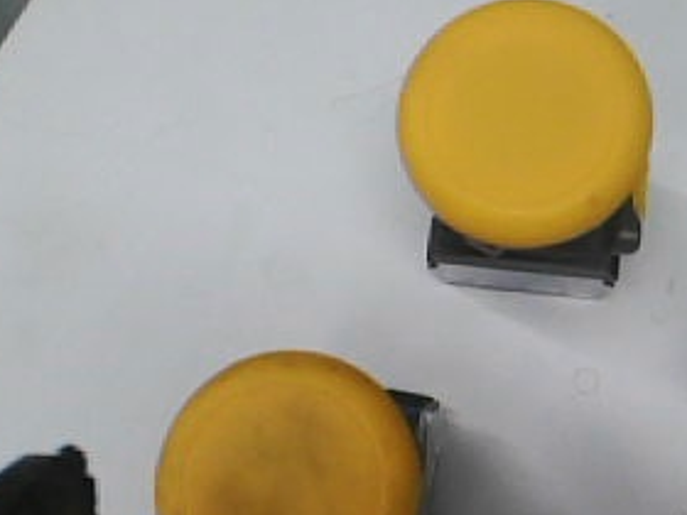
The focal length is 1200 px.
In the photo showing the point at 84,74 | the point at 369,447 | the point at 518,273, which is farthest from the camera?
the point at 84,74

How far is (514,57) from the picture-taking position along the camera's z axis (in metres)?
0.178

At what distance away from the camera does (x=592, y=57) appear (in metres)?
0.176

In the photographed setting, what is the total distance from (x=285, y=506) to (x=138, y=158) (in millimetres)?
117

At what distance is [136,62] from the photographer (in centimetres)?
27.1

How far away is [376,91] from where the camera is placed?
261 millimetres

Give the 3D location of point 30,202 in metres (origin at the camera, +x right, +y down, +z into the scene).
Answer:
(-0.068, -0.012, 0.268)

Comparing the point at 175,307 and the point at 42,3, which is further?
the point at 42,3

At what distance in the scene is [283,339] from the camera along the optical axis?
253mm

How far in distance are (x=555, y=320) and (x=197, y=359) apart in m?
0.075

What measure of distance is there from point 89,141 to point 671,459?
0.141 meters

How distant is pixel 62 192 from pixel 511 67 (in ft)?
0.409

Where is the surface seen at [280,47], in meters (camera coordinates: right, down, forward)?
(-0.014, -0.046, 0.266)

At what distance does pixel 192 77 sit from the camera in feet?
0.880

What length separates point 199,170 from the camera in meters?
0.263

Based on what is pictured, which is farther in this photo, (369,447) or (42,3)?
(42,3)

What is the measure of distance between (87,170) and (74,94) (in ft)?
0.059

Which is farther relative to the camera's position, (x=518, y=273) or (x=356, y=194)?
(x=356, y=194)

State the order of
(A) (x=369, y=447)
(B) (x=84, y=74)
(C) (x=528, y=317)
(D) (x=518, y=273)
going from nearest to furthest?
(A) (x=369, y=447), (D) (x=518, y=273), (C) (x=528, y=317), (B) (x=84, y=74)

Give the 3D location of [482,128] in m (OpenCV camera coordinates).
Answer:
(0.020, -0.019, 0.177)

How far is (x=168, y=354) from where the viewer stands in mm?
256

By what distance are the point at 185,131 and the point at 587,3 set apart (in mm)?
92

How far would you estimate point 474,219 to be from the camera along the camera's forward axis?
175 millimetres
